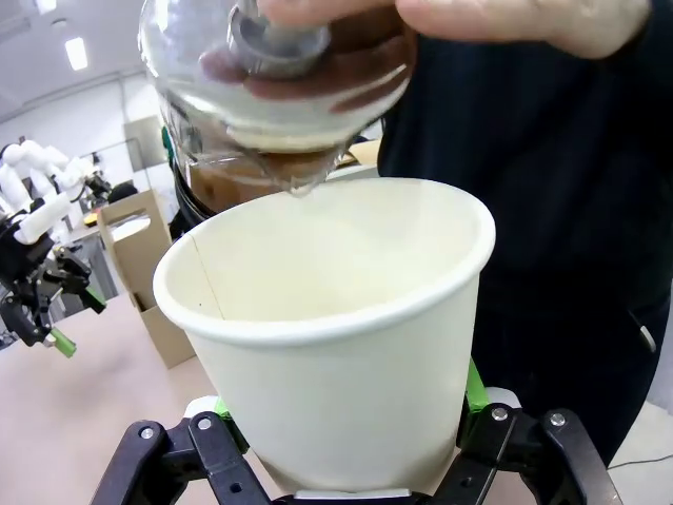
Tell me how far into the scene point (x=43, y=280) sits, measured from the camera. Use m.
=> 0.373 metres.
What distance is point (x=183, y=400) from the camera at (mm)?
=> 409 millimetres.
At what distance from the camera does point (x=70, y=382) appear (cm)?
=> 47.2 centimetres.
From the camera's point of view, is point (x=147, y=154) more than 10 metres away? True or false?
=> False.
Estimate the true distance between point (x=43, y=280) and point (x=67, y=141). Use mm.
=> 6152 millimetres.
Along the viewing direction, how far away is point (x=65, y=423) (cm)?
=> 38.0 centimetres.
